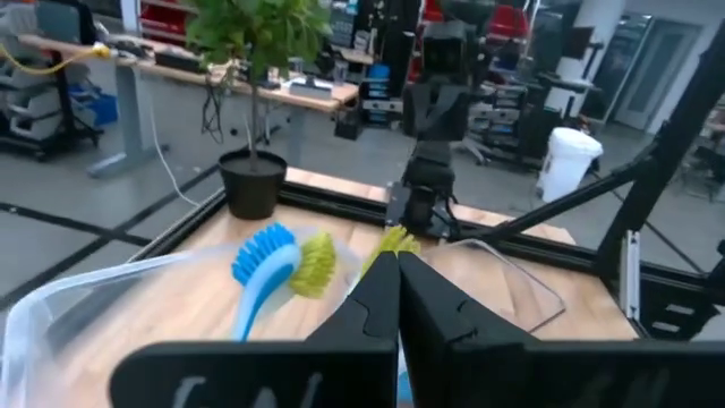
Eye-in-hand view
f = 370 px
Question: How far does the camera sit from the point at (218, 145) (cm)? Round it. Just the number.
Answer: 321

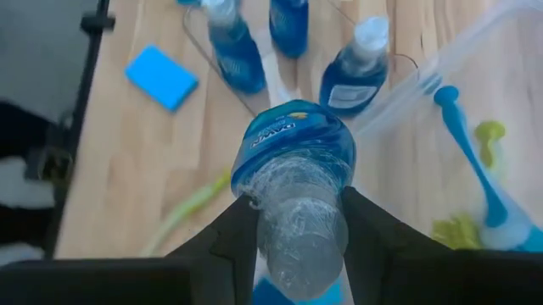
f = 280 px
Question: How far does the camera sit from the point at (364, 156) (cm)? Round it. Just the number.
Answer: 38

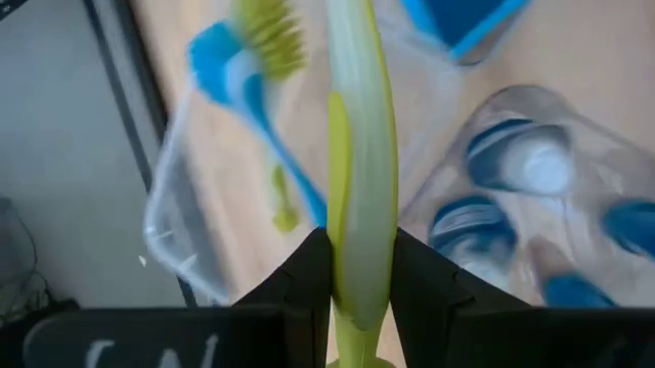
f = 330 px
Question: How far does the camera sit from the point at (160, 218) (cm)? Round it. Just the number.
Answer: 30

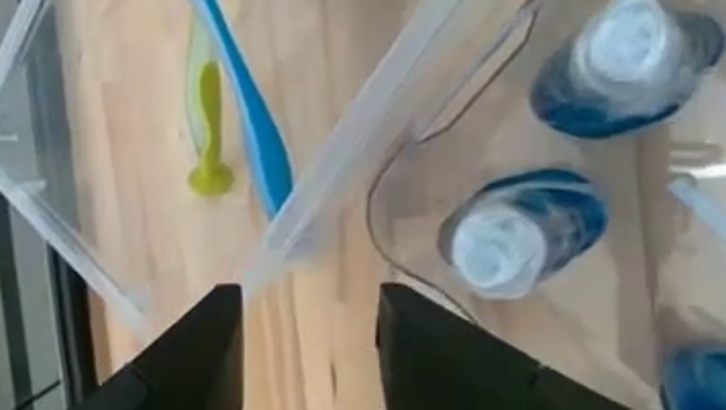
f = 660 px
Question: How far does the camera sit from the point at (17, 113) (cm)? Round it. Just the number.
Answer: 34

